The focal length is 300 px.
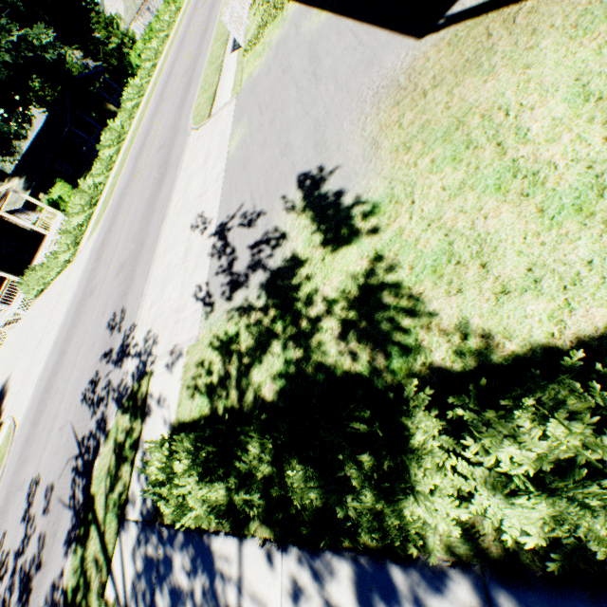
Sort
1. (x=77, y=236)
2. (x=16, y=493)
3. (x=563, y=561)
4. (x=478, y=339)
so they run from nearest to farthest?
(x=563, y=561) → (x=478, y=339) → (x=16, y=493) → (x=77, y=236)

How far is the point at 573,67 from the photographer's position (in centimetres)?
374

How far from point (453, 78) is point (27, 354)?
79.1 ft

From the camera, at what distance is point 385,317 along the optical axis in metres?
4.07

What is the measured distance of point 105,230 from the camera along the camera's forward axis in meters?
17.4

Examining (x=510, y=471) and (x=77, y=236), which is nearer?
(x=510, y=471)

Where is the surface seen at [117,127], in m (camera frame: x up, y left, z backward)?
(15.03, 15.92, -25.92)

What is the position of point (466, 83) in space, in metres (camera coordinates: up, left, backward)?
(3.42, -2.53, -4.73)

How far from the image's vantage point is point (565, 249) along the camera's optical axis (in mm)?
3078

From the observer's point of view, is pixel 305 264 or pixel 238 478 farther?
pixel 305 264

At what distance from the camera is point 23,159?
131 ft

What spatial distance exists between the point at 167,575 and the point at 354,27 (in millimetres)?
12104

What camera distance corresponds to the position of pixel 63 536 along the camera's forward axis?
23.9 feet

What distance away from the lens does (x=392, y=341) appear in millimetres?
3881

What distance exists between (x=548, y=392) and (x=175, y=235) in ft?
33.2

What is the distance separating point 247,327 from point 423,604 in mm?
4429

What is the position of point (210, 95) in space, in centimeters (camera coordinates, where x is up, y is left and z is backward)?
(952, 427, -1388)

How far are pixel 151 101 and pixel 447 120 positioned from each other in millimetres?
29004

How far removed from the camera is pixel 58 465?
9.07m

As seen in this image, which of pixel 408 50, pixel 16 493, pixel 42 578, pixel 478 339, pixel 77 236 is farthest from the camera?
pixel 77 236

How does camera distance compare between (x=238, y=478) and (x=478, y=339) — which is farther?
(x=238, y=478)

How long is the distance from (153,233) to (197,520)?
10.4 metres

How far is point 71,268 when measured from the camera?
19.8m
